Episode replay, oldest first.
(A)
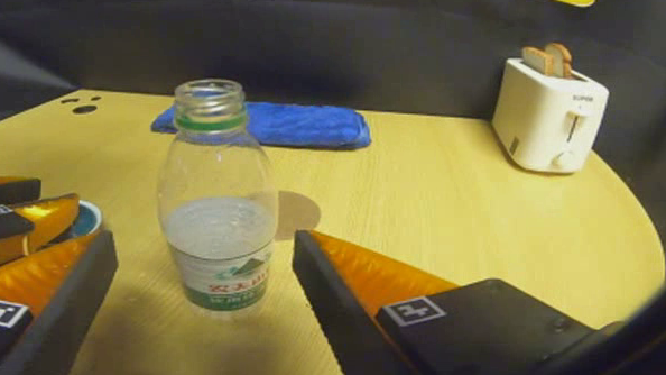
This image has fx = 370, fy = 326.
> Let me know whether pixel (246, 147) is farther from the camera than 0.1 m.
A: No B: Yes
B
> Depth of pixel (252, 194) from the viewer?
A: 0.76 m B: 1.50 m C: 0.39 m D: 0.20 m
D
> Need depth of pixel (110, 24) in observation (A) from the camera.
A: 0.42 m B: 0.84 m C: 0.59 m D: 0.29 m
C
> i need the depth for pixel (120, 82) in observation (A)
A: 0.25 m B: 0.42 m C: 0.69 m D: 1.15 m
C
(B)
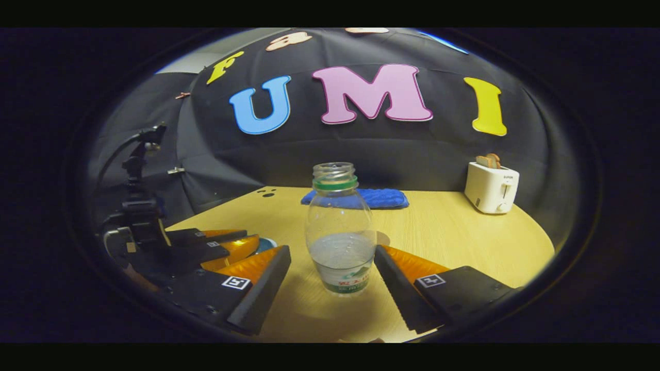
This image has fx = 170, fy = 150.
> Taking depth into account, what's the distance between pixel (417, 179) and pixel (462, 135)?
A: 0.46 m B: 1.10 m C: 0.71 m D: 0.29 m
D
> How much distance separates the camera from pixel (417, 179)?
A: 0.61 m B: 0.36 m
A
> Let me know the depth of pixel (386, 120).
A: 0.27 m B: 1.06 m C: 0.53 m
C
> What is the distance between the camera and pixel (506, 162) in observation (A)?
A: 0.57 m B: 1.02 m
A
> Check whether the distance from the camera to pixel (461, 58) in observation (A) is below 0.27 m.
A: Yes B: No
B
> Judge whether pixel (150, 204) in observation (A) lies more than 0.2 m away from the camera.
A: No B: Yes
B
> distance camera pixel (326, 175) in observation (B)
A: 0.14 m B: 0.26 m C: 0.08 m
A
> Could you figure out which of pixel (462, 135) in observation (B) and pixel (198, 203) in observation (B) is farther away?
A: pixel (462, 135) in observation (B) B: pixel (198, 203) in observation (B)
B
